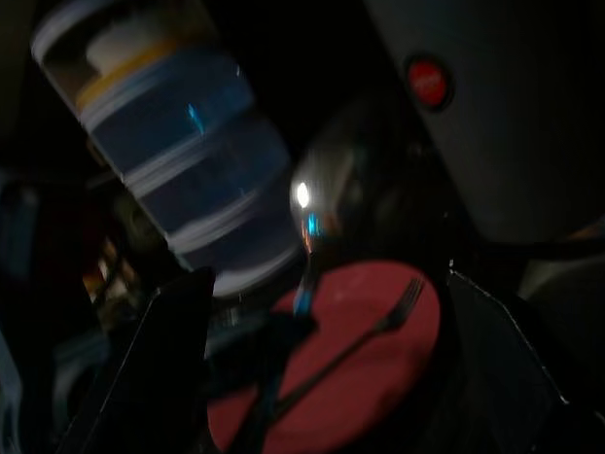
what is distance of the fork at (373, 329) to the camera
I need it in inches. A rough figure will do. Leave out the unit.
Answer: 13
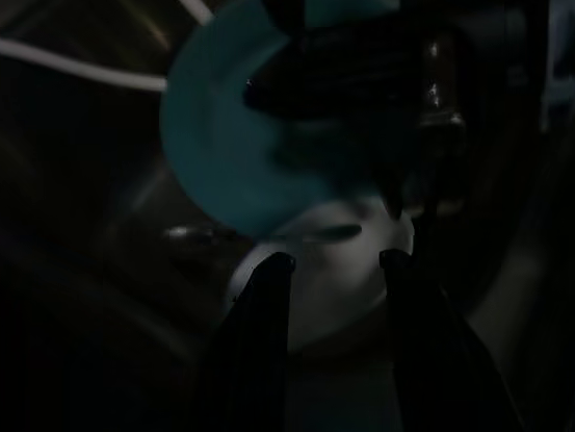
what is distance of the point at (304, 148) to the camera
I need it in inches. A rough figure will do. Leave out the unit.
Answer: 13
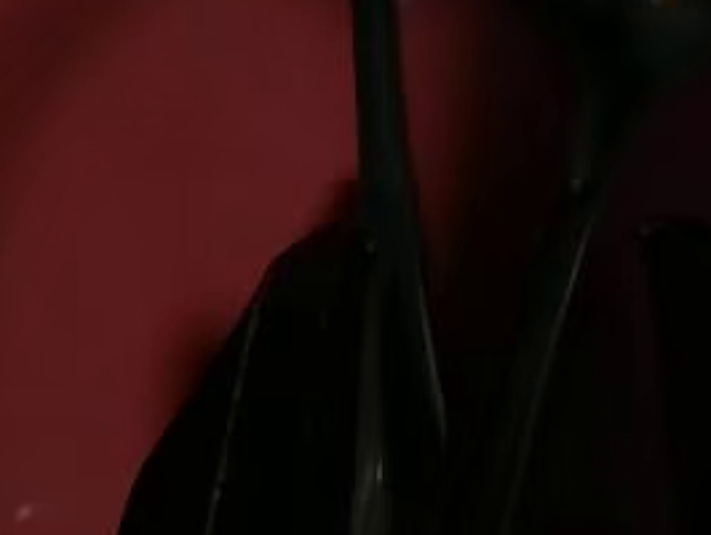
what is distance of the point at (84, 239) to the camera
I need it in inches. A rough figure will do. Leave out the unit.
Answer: 5
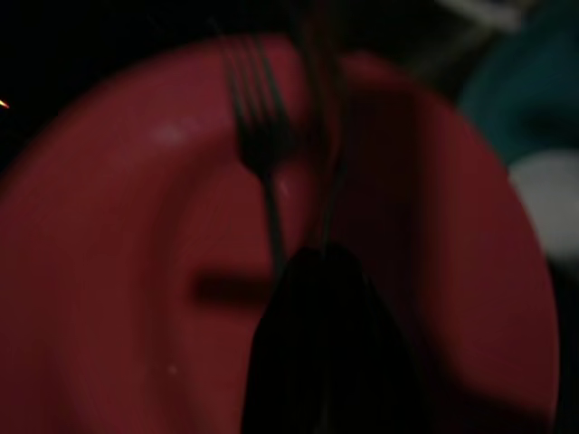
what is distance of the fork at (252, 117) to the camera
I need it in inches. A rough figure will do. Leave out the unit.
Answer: 6
